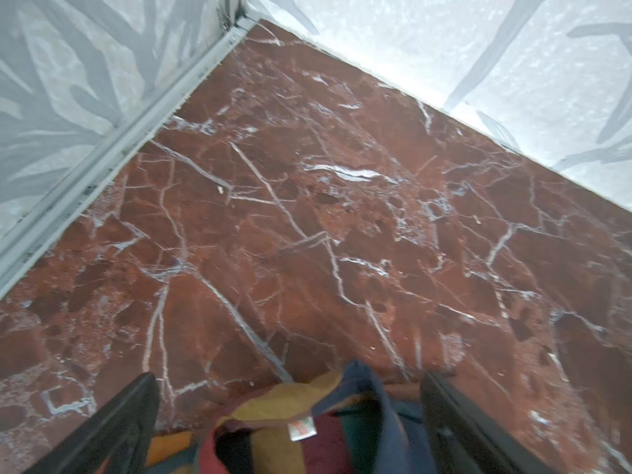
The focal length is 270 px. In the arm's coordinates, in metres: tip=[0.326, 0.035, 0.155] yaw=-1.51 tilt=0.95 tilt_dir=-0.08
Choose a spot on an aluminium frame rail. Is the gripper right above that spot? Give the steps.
Aluminium frame rail: pixel (74, 197)
Where the gripper would land: (254, 385)
Gap right in the image ≈ -0.188 m
Gap up in the image ≈ 0.161 m
Image right, in the arm's axes = (cos(yaw), sin(yaw)) = (cos(-1.51), sin(-1.51)) = (0.061, -0.998)
Image up, in the arm's axes = (-sin(yaw), cos(yaw)) = (0.998, 0.061)
Move = gap right × image right + gap up × image up = -0.188 × (0.061, -0.998) + 0.161 × (0.998, 0.061) = (0.149, 0.197) m
Goal = tip + move = (0.326, 0.035) + (0.149, 0.197) = (0.475, 0.232) m
Distance to move = √(0.149² + 0.197²) = 0.247 m
Lined up (within 0.02 m)? 0.247 ≥ 0.02, so no
